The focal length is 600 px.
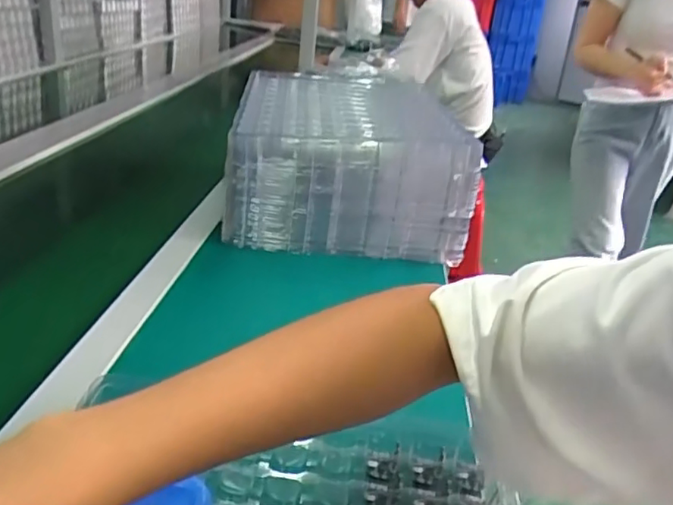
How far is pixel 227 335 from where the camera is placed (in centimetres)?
77.6

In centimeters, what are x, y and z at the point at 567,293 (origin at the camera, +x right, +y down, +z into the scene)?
(11.1, 2.0, 28.8)

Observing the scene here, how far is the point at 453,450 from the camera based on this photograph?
43.3 cm

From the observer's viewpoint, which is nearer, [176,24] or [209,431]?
[209,431]

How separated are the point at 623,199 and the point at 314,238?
1434 mm

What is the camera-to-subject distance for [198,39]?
8.188 feet

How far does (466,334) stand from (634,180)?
5.686 ft

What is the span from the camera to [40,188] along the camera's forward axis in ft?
4.717

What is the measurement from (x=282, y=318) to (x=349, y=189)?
7.60 inches

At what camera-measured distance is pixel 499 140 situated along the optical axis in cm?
209.6

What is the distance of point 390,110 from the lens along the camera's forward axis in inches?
39.81

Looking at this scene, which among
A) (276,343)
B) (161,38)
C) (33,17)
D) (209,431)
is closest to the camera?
(209,431)

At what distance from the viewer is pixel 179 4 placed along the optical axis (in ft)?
7.652

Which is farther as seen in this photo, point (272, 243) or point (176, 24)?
point (176, 24)

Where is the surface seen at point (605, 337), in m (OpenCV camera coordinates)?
(0.118, 0.037, 0.263)

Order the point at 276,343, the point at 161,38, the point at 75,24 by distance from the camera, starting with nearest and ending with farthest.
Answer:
the point at 276,343 → the point at 75,24 → the point at 161,38

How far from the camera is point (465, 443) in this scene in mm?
435

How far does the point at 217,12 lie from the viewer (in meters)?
2.724

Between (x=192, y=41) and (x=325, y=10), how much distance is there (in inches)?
23.06

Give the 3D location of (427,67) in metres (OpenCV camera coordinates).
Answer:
(0.310, -0.629, 2.046)

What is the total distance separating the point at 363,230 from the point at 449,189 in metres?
0.114

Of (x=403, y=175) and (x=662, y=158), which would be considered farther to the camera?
(x=662, y=158)

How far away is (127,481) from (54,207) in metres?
1.413
